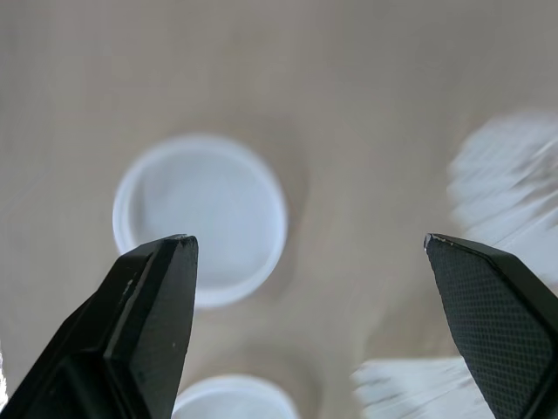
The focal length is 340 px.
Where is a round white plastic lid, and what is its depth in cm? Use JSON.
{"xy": [198, 185], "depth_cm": 12.4}
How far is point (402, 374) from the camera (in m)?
0.144
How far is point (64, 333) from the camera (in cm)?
5.8
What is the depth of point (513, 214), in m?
0.140
